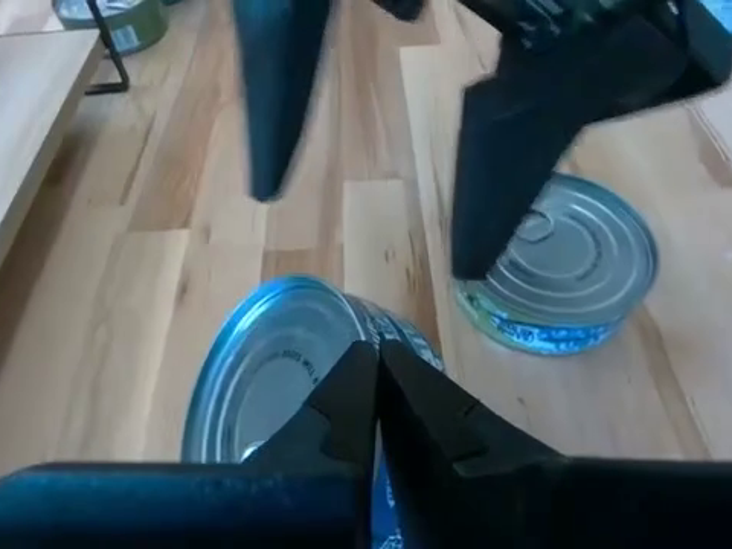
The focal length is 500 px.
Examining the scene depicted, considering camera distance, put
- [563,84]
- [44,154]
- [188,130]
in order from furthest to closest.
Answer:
[188,130] > [44,154] > [563,84]

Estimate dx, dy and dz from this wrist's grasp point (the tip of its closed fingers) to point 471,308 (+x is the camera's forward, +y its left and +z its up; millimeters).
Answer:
(116, -44, 5)

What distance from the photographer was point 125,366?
22.6cm

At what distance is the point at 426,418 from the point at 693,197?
27.7cm

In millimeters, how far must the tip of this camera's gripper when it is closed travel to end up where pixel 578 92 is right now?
90

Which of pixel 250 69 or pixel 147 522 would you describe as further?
pixel 250 69

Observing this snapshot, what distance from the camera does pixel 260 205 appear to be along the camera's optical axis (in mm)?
285

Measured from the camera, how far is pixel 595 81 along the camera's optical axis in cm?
13.4

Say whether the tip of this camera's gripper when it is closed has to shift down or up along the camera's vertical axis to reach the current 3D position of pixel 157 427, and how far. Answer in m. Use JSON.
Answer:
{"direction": "down", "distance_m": 0.047}

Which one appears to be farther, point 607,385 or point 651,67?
point 607,385

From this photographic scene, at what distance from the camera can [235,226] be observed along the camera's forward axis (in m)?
0.28

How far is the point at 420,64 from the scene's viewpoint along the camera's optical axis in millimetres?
365

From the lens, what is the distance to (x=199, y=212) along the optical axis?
11.15 inches

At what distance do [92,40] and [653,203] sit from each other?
0.36 meters

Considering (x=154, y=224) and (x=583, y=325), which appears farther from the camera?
(x=154, y=224)

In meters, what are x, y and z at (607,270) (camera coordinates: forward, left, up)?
(0.215, -0.102, 0.002)

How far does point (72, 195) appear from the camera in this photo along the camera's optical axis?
294mm

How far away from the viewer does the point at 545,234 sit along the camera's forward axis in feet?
0.75

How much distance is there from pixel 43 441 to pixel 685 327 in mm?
292

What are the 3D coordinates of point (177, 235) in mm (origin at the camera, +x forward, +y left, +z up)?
(273, 107, 22)

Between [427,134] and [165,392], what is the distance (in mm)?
217

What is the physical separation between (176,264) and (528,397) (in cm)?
18.7

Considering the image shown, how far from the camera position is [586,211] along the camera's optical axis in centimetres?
23.4

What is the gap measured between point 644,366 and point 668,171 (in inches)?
5.18

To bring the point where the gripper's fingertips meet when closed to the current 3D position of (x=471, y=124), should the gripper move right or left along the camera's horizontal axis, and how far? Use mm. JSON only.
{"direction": "right", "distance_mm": 30}

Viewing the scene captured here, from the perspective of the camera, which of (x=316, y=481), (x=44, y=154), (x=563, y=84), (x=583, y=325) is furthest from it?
(x=44, y=154)

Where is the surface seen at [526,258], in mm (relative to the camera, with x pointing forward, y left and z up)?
(221, -70, 7)
